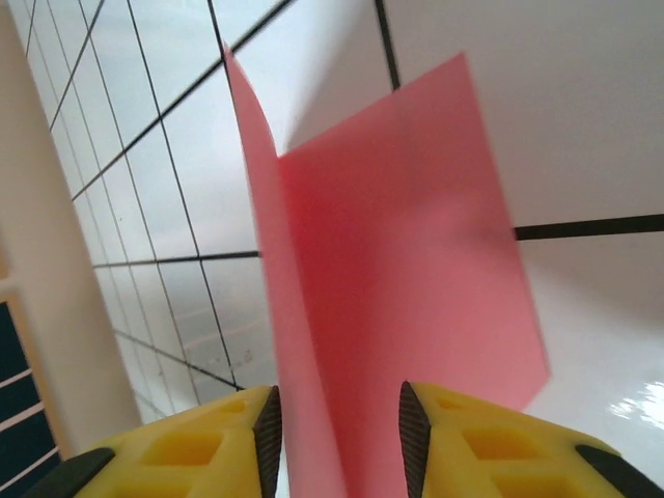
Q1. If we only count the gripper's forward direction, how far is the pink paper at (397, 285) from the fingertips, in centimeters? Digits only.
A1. 6.6

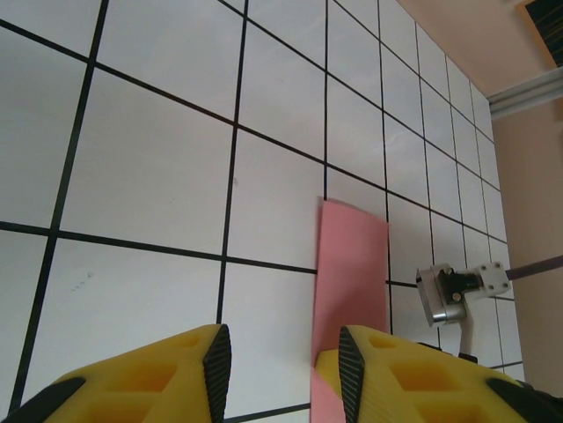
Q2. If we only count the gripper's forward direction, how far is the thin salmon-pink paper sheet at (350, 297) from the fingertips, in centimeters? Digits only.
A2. 17.8

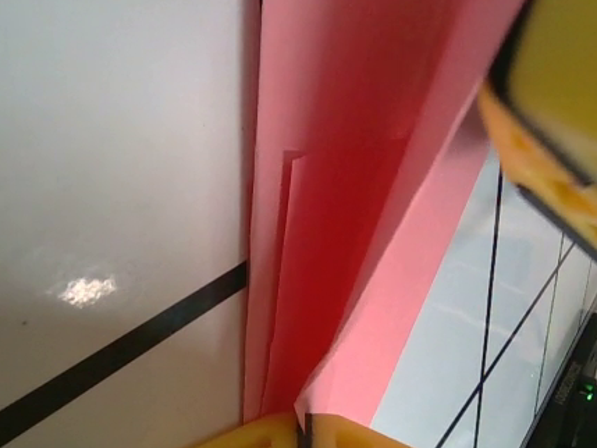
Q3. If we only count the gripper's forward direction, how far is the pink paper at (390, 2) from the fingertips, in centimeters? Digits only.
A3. 1.1

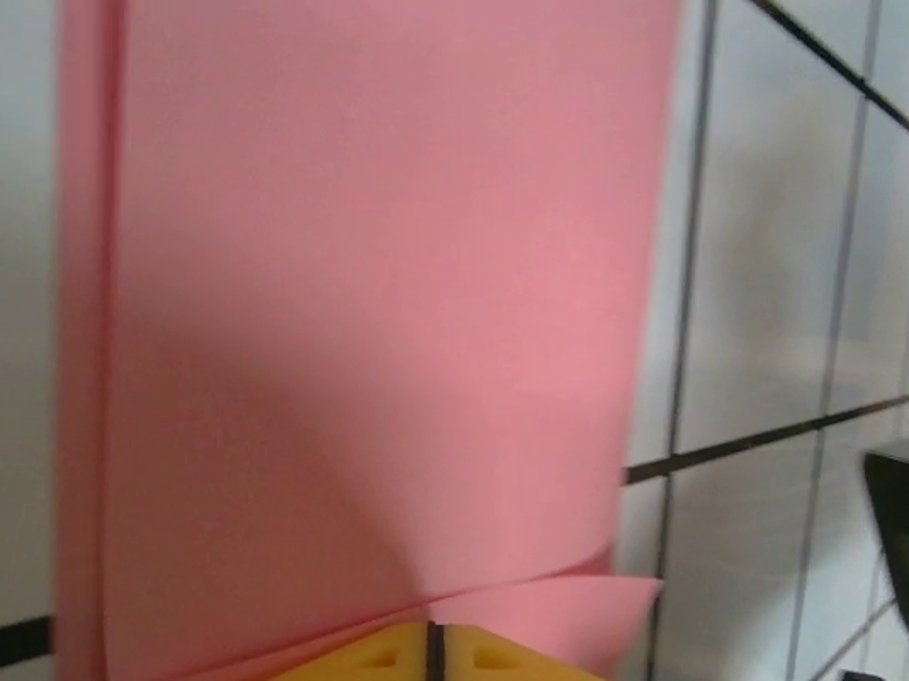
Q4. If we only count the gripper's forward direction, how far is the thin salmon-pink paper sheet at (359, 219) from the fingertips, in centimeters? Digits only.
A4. 1.4

